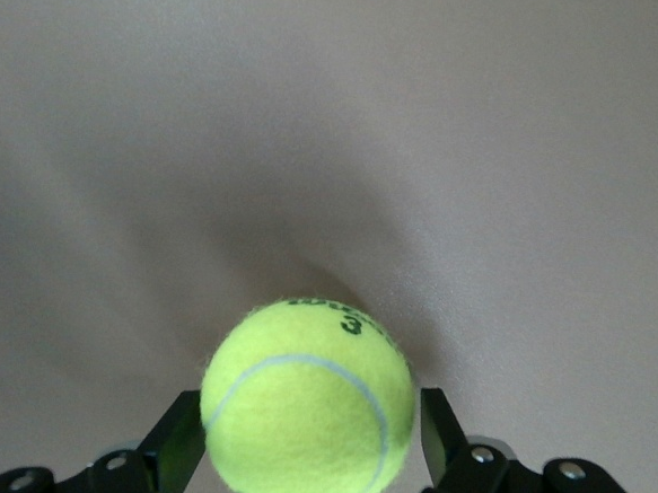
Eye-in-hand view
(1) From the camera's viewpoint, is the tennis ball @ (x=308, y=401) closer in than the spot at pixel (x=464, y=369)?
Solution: Yes
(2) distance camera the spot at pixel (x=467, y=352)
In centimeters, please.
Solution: Close to 16.5 centimeters.
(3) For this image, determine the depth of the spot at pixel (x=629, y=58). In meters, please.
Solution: The depth is 0.163 meters.
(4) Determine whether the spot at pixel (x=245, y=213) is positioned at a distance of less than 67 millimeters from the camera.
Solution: No
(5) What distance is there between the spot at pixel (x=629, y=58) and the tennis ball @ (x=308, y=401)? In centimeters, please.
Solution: Around 17.2 centimeters.
